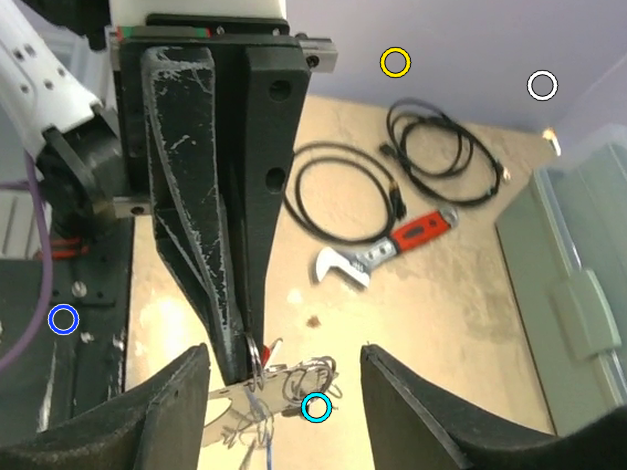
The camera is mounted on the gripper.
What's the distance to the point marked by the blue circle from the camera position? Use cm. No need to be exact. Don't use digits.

Forty-five centimetres

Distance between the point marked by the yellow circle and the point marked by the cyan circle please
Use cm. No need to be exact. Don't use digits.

Fifty-two centimetres

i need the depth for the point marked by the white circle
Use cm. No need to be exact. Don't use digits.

Eighty-four centimetres

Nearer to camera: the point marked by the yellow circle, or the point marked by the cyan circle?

The point marked by the cyan circle

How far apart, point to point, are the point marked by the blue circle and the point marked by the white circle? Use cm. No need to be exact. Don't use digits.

Eighty-one centimetres

